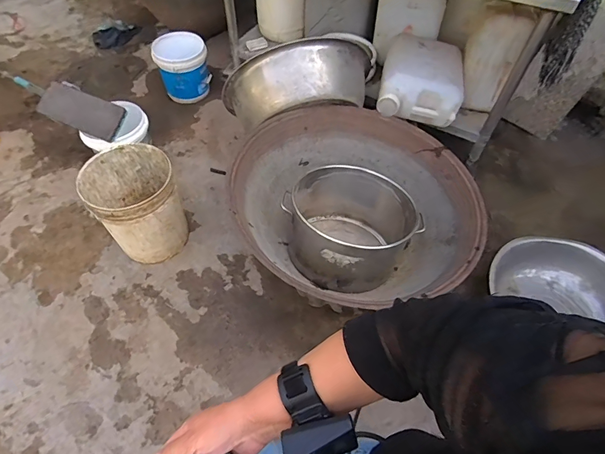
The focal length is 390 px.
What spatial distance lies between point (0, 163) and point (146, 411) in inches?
54.98

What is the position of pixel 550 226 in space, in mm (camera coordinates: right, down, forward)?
(1086, -1, 1691)

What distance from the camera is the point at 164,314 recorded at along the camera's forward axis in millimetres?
1404

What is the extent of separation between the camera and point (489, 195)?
1.78 metres

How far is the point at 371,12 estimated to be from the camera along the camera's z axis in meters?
1.84

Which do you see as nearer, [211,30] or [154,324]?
[154,324]

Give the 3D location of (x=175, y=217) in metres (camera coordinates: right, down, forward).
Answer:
(-0.473, -0.037, 1.435)

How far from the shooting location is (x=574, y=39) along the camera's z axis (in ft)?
4.12

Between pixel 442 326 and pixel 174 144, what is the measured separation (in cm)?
185.4

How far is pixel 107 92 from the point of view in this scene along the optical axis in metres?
2.11

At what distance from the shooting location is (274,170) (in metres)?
1.46

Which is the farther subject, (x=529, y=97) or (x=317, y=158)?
(x=529, y=97)

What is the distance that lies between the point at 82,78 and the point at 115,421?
1.88 m

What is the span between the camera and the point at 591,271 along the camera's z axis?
1395 millimetres

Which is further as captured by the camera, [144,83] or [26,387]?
[144,83]

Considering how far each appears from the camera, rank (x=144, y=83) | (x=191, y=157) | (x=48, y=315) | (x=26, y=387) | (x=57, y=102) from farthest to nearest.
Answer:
(x=144, y=83), (x=191, y=157), (x=57, y=102), (x=48, y=315), (x=26, y=387)

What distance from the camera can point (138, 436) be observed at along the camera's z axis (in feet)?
3.85

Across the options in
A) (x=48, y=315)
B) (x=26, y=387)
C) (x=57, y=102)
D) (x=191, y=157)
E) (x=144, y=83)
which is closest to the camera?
(x=26, y=387)

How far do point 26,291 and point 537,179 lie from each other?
2.25m

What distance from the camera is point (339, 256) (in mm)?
1141

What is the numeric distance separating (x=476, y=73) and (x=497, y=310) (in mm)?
1713

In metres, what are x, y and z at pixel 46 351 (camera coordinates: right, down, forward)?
(-0.881, 0.428, 1.328)

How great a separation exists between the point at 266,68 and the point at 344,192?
1.849 feet
